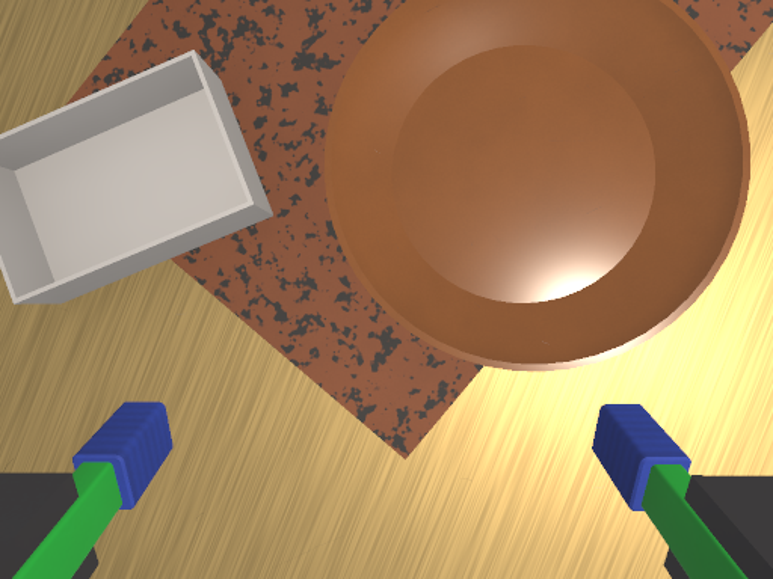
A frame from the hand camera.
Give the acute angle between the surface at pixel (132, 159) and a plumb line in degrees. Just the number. 90
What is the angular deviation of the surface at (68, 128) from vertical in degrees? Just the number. 0
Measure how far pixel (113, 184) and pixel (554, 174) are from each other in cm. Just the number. 17.6
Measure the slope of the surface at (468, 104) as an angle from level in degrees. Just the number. 0
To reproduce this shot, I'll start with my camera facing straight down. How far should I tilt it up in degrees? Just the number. 4
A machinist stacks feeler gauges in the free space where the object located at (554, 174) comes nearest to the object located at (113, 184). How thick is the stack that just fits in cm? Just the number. 2.6
